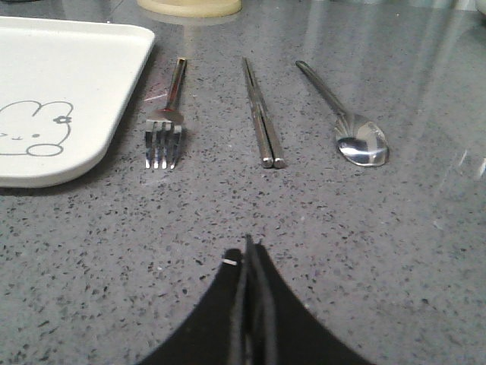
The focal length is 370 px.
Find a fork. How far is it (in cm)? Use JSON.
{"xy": [164, 122], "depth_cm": 24.1}
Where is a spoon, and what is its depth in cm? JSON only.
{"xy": [361, 144], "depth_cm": 24.8}
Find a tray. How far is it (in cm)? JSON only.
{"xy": [70, 74], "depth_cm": 31.9}
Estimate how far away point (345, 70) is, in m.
0.379
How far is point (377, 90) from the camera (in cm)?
34.2
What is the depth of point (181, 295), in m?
0.156
